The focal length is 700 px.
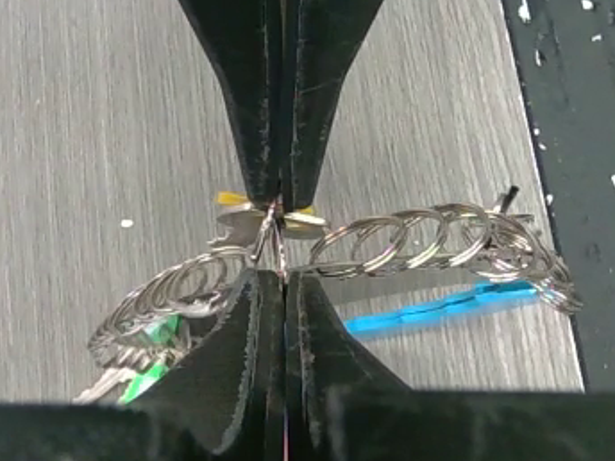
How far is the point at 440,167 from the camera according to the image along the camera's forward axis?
1.027ft

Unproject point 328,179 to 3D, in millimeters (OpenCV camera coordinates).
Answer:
(9, -23, 319)

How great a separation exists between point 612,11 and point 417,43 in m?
0.09

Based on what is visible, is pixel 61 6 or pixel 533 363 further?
pixel 61 6

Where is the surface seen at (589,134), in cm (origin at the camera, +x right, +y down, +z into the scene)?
(12.3, -4.2, 30.7)

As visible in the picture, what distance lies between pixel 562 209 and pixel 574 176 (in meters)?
0.02

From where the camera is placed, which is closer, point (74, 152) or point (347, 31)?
point (347, 31)

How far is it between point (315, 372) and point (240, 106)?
4.8 cm

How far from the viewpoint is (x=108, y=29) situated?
34.9cm

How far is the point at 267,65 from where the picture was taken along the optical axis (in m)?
0.11

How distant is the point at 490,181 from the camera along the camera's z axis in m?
0.31

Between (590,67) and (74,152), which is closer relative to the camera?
(590,67)

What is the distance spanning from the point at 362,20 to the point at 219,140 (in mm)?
233

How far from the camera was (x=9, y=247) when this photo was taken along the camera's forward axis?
1.095ft

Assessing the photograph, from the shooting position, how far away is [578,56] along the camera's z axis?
31.4 cm

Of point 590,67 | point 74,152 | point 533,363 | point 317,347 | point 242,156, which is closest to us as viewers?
point 317,347

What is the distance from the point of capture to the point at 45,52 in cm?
35.1

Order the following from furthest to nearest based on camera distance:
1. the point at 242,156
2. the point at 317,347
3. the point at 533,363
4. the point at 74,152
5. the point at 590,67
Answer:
the point at 74,152 → the point at 590,67 → the point at 533,363 → the point at 242,156 → the point at 317,347

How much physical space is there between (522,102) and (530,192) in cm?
4.2

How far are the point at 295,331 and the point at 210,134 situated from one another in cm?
23.6

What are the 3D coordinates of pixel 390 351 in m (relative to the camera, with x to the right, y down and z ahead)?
(0.035, 0.051, 0.301)

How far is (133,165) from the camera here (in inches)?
13.12

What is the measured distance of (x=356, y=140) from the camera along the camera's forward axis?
0.32 metres
